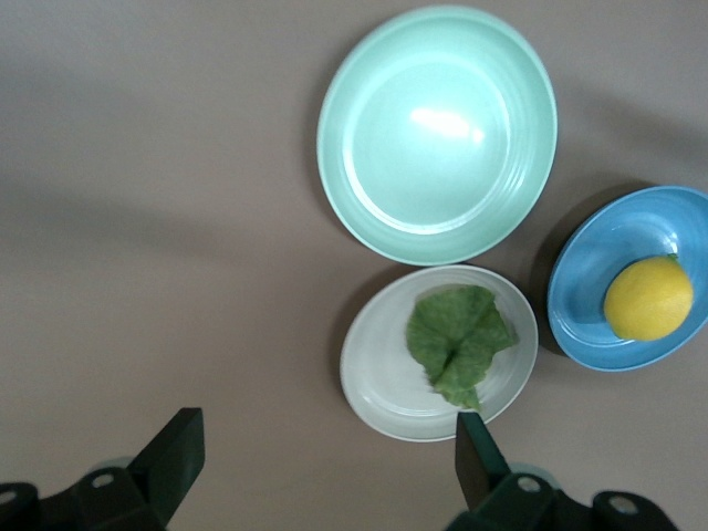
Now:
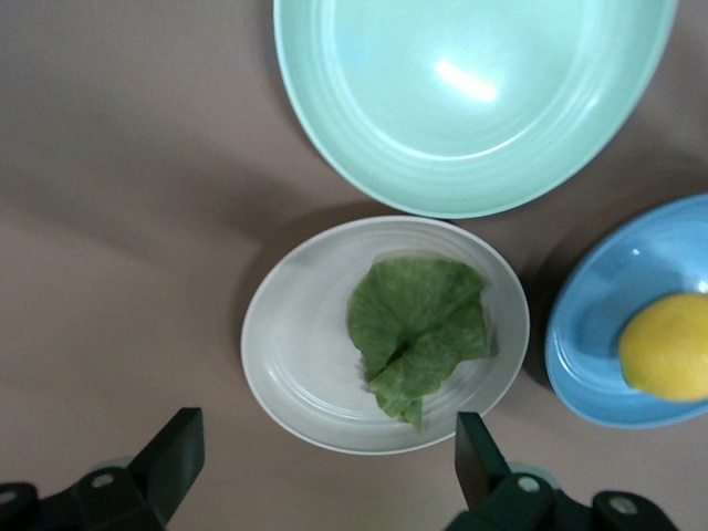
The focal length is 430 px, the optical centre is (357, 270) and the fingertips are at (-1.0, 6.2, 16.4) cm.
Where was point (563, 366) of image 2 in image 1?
[570, 336]
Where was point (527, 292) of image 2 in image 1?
[525, 293]
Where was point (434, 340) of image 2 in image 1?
[471, 343]
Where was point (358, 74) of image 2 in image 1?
[374, 188]
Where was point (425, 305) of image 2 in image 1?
[458, 321]
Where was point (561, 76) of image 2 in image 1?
[503, 153]
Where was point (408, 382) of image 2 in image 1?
[461, 377]
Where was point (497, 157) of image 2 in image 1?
[477, 213]
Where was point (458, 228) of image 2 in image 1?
[466, 265]
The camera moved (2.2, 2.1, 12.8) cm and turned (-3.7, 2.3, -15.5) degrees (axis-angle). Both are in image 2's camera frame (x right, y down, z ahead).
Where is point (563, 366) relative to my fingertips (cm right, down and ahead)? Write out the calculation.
In image 1: (570, 336)
Lens distortion: small
Without the rotation = (570, 336) rotated by (3.7, -2.3, 15.5) degrees = (526, 358)
Parallax in x = 526 − 563 = -37 px
Pixels from centre = 526 − 357 = 169 px
Depth = (focal length × move right − pixels from centre × move ahead) / parallax = (430 × 2.2 − 169 × 12.8) / (-37) = (946 − 2163.2) / (-37) = -1217.2 / (-37) = 32.9 cm
Right of the camera ≈ 15.9 cm
Down from the camera ≈ 7.4 cm
From the fingertips = (right, down, depth) − fingertips = (15.9, 7.4, 32.9) − (-1.0, 6.2, 16.4) = (16.9, 1.2, 16.5) cm
Is that point where the fingertips would close? no
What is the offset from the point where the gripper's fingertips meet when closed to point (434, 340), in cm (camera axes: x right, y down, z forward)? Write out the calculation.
In image 1: (471, 343)
Lens distortion: small
Without the rotation = (471, 343) rotated by (3.7, -2.3, 15.5) degrees = (432, 339)
Parallax in x = 432 − 434 = -2 px, too small to triangulate
Depth by eye ≈ 30.3 cm
Right of the camera = (x − centre x) × depth / focal length = (434 − 357) × 30.3 / 430 = 5.4 cm
Down from the camera = (y − centre y) × depth / focal length = (340 − 270) × 30.3 / 430 = 4.9 cm
From the fingertips = (right, down, depth) − fingertips = (5.4, 4.9, 30.3) − (-1.0, 6.2, 16.4) = (6.4, -1.3, 13.9) cm
Is that point where the fingertips would close? no
